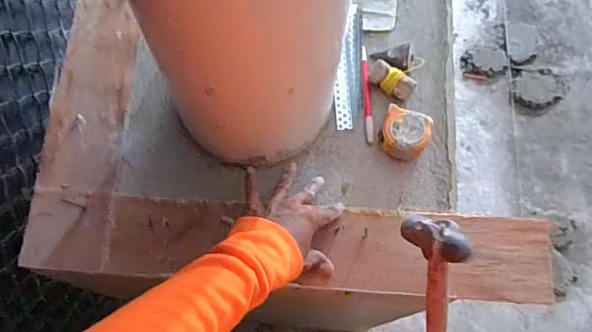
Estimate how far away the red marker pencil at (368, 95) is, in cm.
66.5
